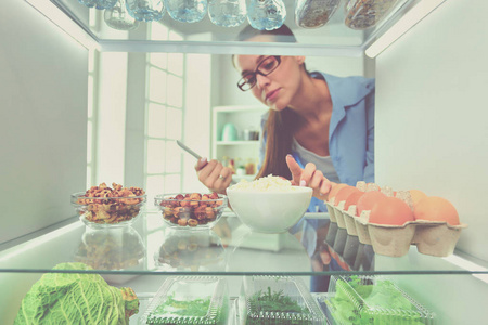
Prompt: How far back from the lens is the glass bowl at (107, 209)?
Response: 58.9cm.

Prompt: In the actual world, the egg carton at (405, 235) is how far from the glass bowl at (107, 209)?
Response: 37.6cm.

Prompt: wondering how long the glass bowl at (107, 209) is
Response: 9.0cm.

